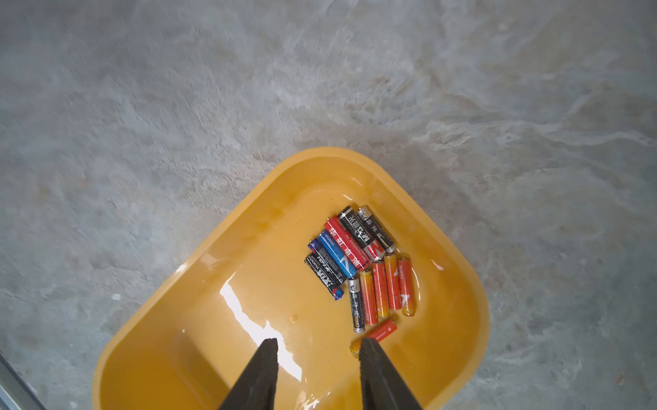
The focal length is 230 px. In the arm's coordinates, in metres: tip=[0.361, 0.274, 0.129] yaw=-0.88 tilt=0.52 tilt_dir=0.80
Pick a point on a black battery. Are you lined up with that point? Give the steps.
Black battery: pixel (354, 281)
Going straight down, the gripper lands at: (328, 285)
Gap right in the picture: about 0.023 m
Gap up in the picture: about 0.004 m
Picture right, in the arm's axes = (cos(yaw), sin(yaw)) = (cos(-0.88), sin(-0.88)) = (0.637, -0.771)
Picture up, in the arm's axes = (-sin(yaw), cos(yaw)) = (0.771, 0.637)
Move = gap right * picture right + gap up * picture up = 0.023 * (0.637, -0.771) + 0.004 * (0.771, 0.637) = (0.018, -0.015) m
New position = tip + move = (0.361, 0.274) + (0.018, -0.015) = (0.379, 0.259) m
Length of the move = sqrt(0.018^2 + (-0.015)^2) = 0.023 m
Lined up (within 0.02 m)? 0.023 >= 0.02, so no
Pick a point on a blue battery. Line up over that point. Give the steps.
Blue battery: pixel (332, 246)
Going straight down, the gripper lands at: (328, 285)
Gap right in the picture: about 0.003 m
Gap up in the picture: about 0.032 m
Picture right, in the arm's axes = (cos(yaw), sin(yaw)) = (cos(-0.88), sin(-0.88)) = (0.637, -0.771)
Picture up, in the arm's axes = (-sin(yaw), cos(yaw)) = (0.771, 0.637)
Move = gap right * picture right + gap up * picture up = 0.003 * (0.637, -0.771) + 0.032 * (0.771, 0.637) = (0.027, 0.018) m
New position = tip + move = (0.361, 0.274) + (0.027, 0.018) = (0.388, 0.292) m
Length of the move = sqrt(0.027^2 + 0.018^2) = 0.032 m
Lined up before the move (within 0.02 m)? 0.032 >= 0.02, so no
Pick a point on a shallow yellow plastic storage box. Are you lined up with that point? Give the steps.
Shallow yellow plastic storage box: pixel (245, 294)
Going straight down, the gripper lands at: (328, 285)
Gap right in the picture: about -0.077 m
Gap up in the picture: about -0.010 m
Picture right, in the arm's axes = (cos(yaw), sin(yaw)) = (cos(-0.88), sin(-0.88)) = (0.637, -0.771)
Picture up, in the arm's axes = (-sin(yaw), cos(yaw)) = (0.771, 0.637)
Move = gap right * picture right + gap up * picture up = -0.077 * (0.637, -0.771) + (-0.010) * (0.771, 0.637) = (-0.057, 0.053) m
New position = tip + move = (0.361, 0.274) + (-0.057, 0.053) = (0.304, 0.327) m
Length of the move = sqrt((-0.057)^2 + 0.053^2) = 0.078 m
Lined up (within 0.02 m)? 0.078 >= 0.02, so no
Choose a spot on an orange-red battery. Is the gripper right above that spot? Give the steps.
Orange-red battery: pixel (407, 295)
Going straight down, the gripper lands at: (328, 285)
Gap right in the picture: about 0.066 m
Gap up in the picture: about -0.005 m
Picture right, in the arm's axes = (cos(yaw), sin(yaw)) = (cos(-0.88), sin(-0.88)) = (0.637, -0.771)
Picture up, in the arm's axes = (-sin(yaw), cos(yaw)) = (0.771, 0.637)
Move = gap right * picture right + gap up * picture up = 0.066 * (0.637, -0.771) + (-0.005) * (0.771, 0.637) = (0.038, -0.054) m
New position = tip + move = (0.361, 0.274) + (0.038, -0.054) = (0.399, 0.220) m
Length of the move = sqrt(0.038^2 + (-0.054)^2) = 0.066 m
Lined up (within 0.02 m)? 0.066 >= 0.02, so no
